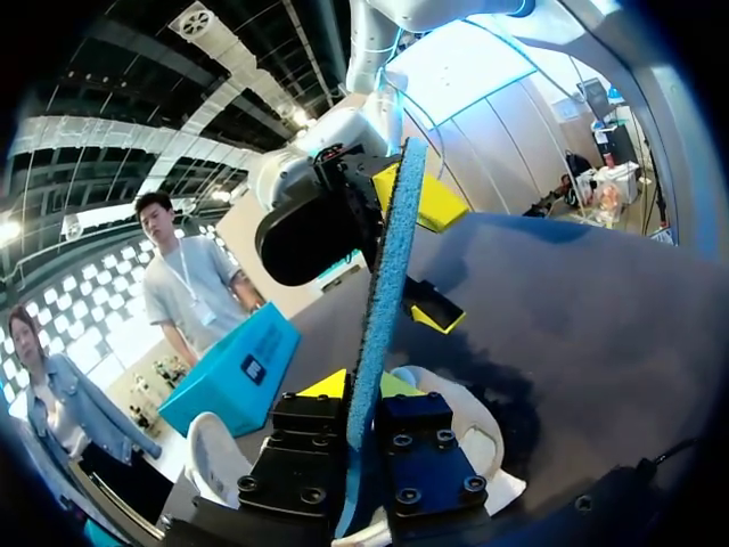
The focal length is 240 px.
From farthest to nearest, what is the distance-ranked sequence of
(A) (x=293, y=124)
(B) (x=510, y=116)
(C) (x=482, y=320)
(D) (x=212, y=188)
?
(D) (x=212, y=188)
(A) (x=293, y=124)
(B) (x=510, y=116)
(C) (x=482, y=320)

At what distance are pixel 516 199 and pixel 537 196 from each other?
27.6 centimetres

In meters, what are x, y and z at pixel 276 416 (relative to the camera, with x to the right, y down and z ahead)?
(-0.032, 0.051, 0.075)

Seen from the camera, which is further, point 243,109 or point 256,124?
point 256,124

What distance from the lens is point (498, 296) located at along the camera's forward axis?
28.6cm

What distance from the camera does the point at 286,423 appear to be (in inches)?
2.92

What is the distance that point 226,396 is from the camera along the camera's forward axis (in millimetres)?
331

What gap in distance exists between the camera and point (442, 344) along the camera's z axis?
28.6 cm

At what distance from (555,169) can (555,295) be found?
101.48 inches

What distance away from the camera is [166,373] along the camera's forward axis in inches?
213.37

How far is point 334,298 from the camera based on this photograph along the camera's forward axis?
83.0 centimetres

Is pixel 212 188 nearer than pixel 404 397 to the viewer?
No

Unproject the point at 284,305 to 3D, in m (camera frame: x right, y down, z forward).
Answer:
(-0.885, 0.302, 2.609)

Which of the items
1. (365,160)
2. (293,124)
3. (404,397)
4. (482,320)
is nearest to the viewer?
(404,397)

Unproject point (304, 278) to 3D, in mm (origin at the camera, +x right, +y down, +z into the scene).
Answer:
(-50, 0, 204)

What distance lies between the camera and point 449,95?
1258mm

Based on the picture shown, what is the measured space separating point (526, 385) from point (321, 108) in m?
6.819

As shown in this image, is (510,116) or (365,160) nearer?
(365,160)

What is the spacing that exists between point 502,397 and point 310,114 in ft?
22.462

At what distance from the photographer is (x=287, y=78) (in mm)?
3820

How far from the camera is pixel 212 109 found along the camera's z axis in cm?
307.9

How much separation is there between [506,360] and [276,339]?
524 mm

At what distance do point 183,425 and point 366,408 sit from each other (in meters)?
0.580
